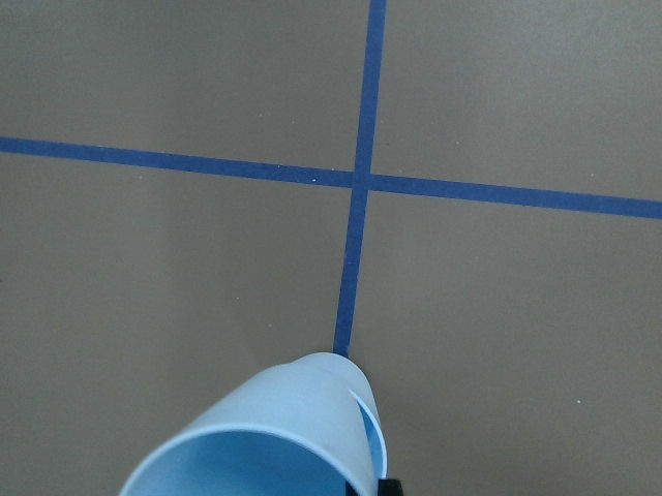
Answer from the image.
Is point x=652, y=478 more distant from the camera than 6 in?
yes
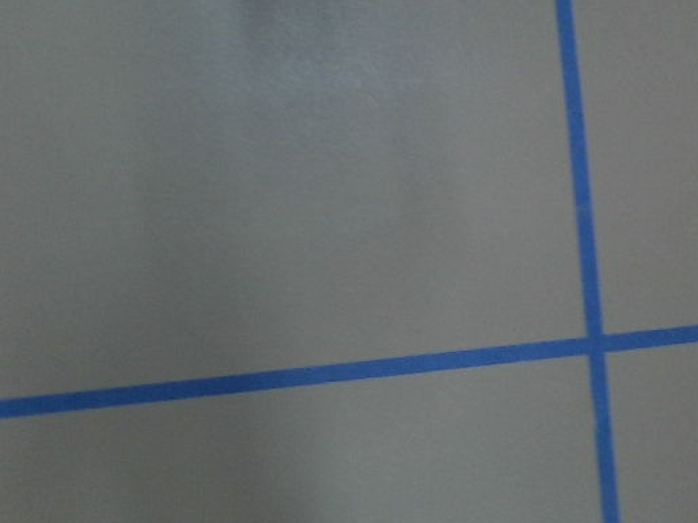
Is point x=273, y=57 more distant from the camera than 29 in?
no
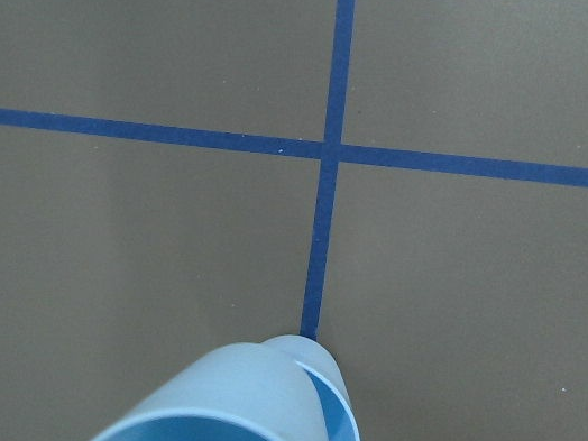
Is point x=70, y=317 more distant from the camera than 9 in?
yes
